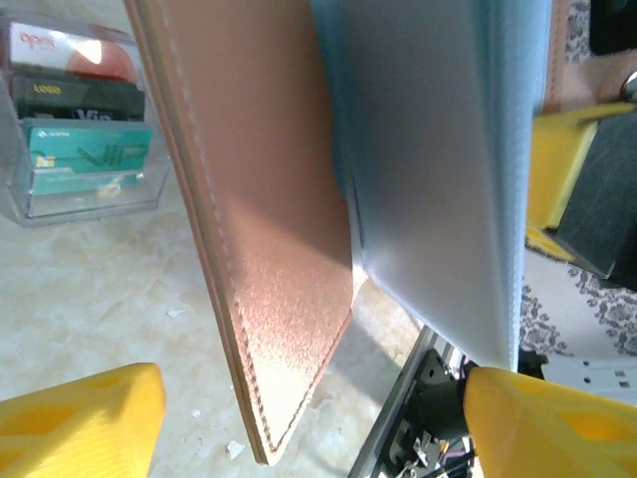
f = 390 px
[INFO] the spot at x=187, y=349 depth value: 12.2 inches
[INFO] point-to-point distance the spot at x=79, y=177–the spot at x=486, y=128: 11.6 inches
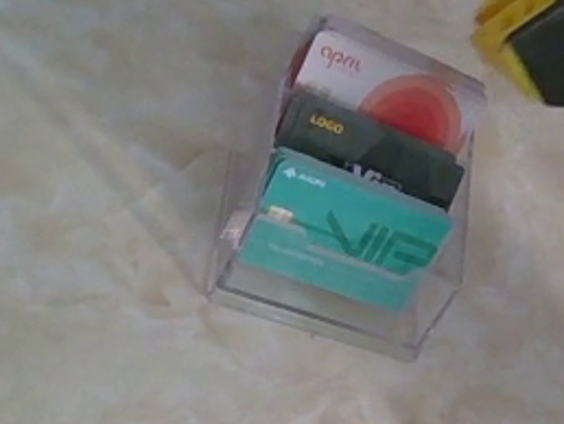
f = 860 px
[INFO] the spot at x=217, y=123 depth value: 17.6 inches
[INFO] point-to-point distance the spot at x=119, y=99–the spot at x=217, y=123: 2.0 inches
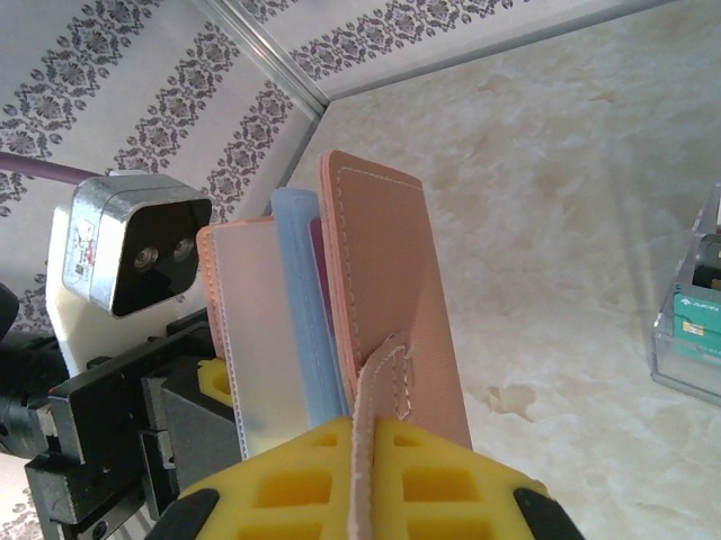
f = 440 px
[INFO] the spot at x=92, y=410 depth value: 5.5 inches
[INFO] point-to-point distance the spot at x=92, y=410–the spot at x=477, y=116: 20.5 inches
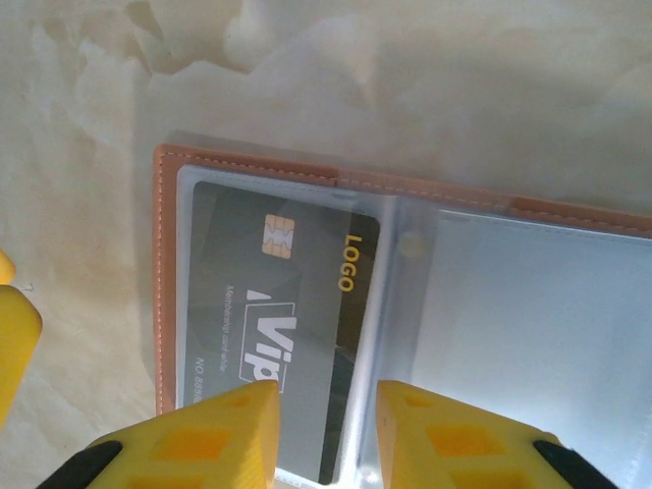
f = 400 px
[INFO] the spot at x=147, y=399 depth value: 6.2 inches
[INFO] point-to-point distance the spot at x=472, y=143–the spot at x=147, y=399: 5.9 inches
